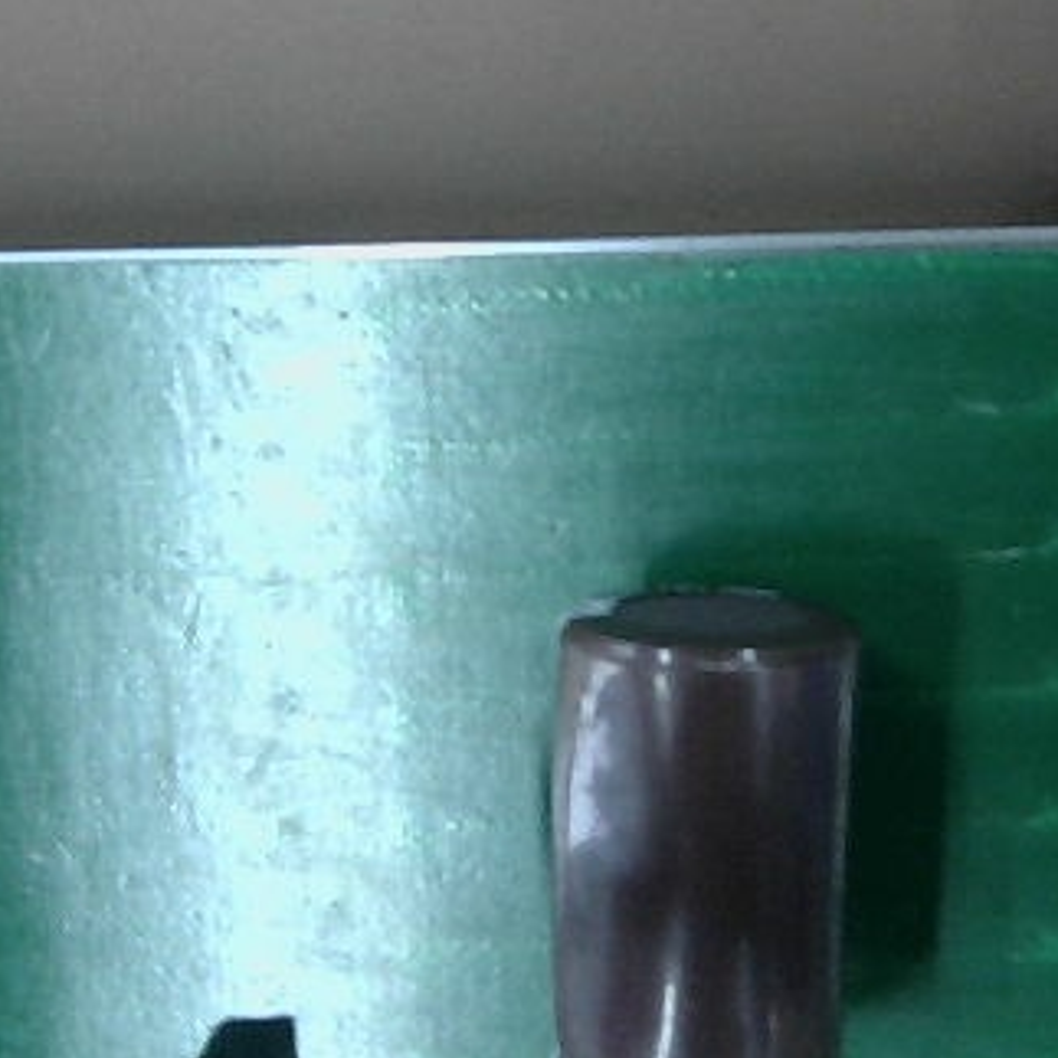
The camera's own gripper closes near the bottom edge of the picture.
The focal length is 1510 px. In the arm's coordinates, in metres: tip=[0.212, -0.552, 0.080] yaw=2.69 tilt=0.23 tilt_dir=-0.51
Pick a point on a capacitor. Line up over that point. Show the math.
Capacitor: at (705, 712)
Going straight down, the gripper lands at: (721, 1050)
Error right in the picture ≈ 0.000 m
Error up in the picture ≈ 0.038 m
Picture right, in the arm's axes = (cos(yaw), sin(yaw)) = (cos(2.69), sin(2.69)) = (-0.900, 0.436)
Picture up, in the arm's axes = (-sin(yaw), cos(yaw)) = (-0.436, -0.900)
Move = error right * picture right + error up * picture up = 0.000 * (-0.900, 0.436) + 0.038 * (-0.436, -0.900) = (-0.017, -0.034) m
New position = tip + move = (0.212, -0.552) + (-0.017, -0.034) = (0.195, -0.586) m
Distance to move = sqrt((-0.017)^2 + (-0.034)^2) = 0.038 m
Lined up to begin with (within 0.02 m)? 0.038 >= 0.02, so no
